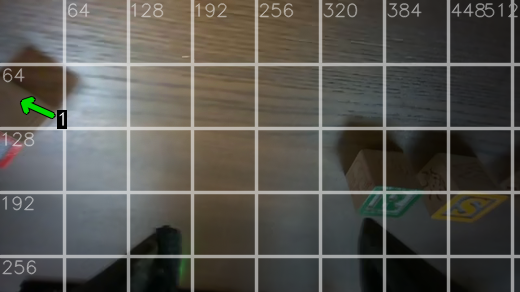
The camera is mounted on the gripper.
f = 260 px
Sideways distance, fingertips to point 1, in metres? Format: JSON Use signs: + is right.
{"right_m": -0.123}

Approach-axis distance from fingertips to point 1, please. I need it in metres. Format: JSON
{"answer_m": 0.062}

